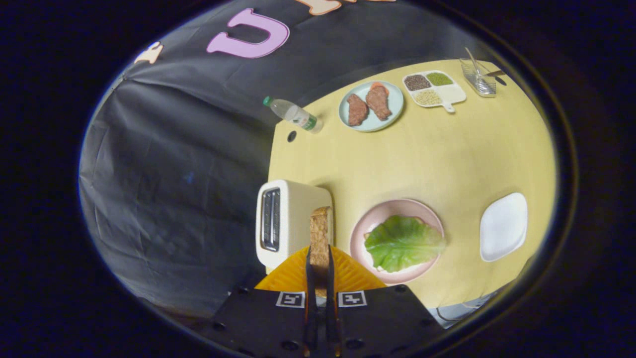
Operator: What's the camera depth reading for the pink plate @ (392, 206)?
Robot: I'd estimate 31.6cm.
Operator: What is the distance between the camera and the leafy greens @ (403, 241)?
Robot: It's about 28.1cm away.
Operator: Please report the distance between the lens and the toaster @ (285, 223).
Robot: 28.9cm from the camera.
